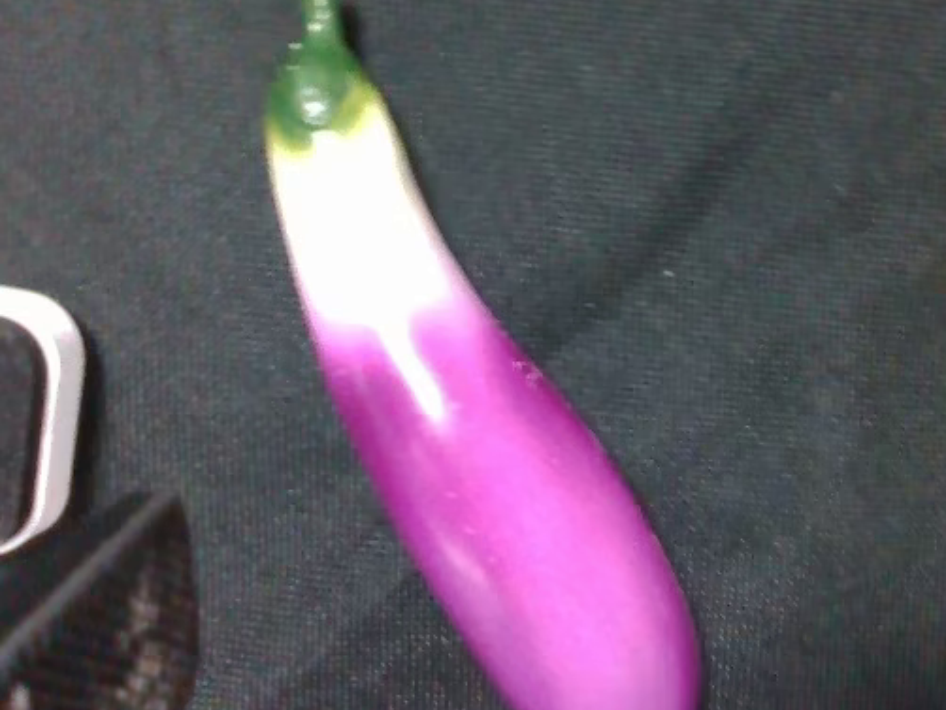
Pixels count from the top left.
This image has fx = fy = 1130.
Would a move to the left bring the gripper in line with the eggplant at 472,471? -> yep
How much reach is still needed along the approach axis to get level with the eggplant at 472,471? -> Looks like 10.4 cm.
